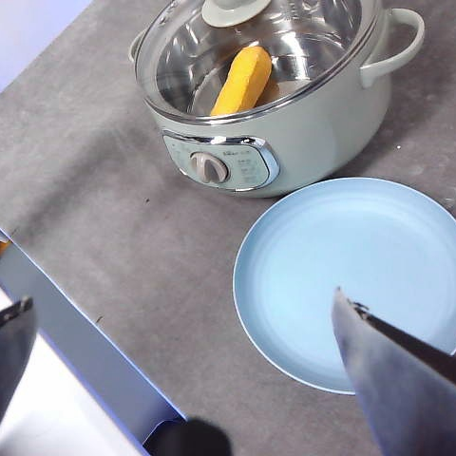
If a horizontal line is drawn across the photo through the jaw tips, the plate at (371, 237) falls above it.
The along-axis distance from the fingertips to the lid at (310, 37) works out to 40 cm.
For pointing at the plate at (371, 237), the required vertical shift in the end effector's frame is down.
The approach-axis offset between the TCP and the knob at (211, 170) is 29 cm.
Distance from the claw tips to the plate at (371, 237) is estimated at 32 cm.
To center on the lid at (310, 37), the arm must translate right.
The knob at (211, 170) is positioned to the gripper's right.
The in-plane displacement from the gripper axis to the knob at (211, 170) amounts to 2 cm right and 3 cm down.
